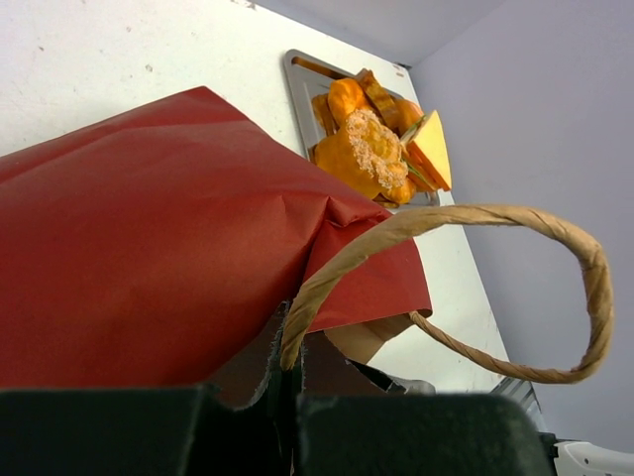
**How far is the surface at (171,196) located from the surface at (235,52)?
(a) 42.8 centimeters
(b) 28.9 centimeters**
(a) 42.8 centimeters

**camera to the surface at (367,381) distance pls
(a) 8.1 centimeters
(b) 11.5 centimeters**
(a) 8.1 centimeters

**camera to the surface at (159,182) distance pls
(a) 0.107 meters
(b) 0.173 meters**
(b) 0.173 meters

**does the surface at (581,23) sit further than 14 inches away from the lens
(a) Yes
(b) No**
(a) Yes

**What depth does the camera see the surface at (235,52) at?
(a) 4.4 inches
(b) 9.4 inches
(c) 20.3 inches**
(c) 20.3 inches

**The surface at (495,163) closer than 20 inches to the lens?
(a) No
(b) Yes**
(a) No

